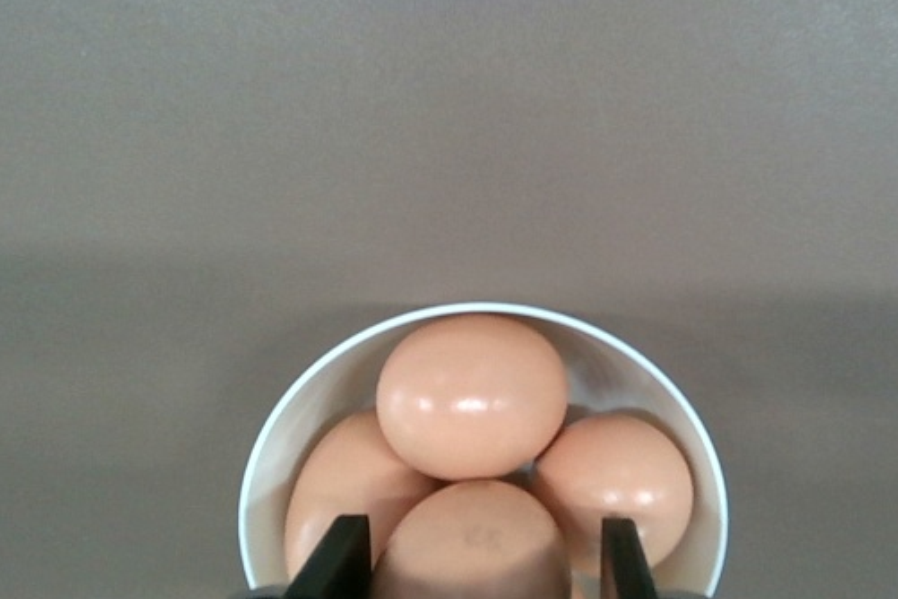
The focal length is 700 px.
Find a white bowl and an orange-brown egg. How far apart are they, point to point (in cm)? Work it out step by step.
White bowl: pixel (612, 377), depth ≈ 19.2 cm
Orange-brown egg: pixel (612, 467), depth ≈ 17.2 cm
Gap across the image ≈ 2.0 cm
Depth gap = 19.2 − 17.2 = 2.0 cm
Total distance = √(gap across the image² + depth gap²) = √(2.0² + 2.0²) = 2.8 cm
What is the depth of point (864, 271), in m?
0.205
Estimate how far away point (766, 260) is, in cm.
20.3
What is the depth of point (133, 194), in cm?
19.3
